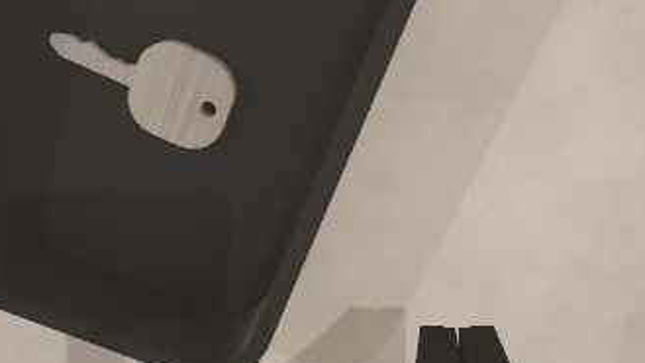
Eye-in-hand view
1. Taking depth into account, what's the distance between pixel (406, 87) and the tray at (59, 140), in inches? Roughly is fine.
4 inches or so.
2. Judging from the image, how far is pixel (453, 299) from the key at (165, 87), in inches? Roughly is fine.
Best guess: 4 inches.
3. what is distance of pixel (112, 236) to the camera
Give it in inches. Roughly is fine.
Close to 7 inches.
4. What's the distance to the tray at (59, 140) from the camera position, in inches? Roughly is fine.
I'd say 7 inches.
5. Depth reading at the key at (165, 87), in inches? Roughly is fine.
About 7 inches from the camera.
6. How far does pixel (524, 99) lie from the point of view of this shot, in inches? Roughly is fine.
Around 6 inches.
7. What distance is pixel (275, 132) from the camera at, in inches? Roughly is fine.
Its depth is about 7 inches.
